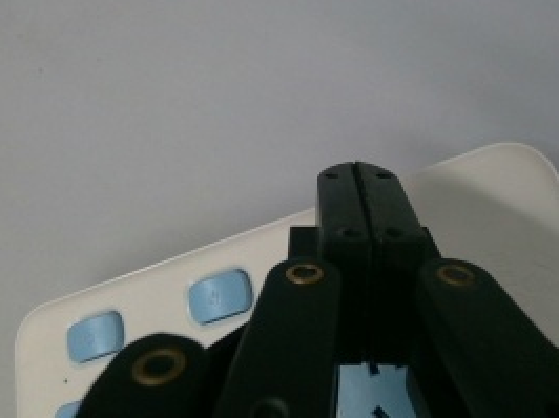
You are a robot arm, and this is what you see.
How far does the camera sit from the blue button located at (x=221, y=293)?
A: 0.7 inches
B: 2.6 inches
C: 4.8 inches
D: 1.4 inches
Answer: C
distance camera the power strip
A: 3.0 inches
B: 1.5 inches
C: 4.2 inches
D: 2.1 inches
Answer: C
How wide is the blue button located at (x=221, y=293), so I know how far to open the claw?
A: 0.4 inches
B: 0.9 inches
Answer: A
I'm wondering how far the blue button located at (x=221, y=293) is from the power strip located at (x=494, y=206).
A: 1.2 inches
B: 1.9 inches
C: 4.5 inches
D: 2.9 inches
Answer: D
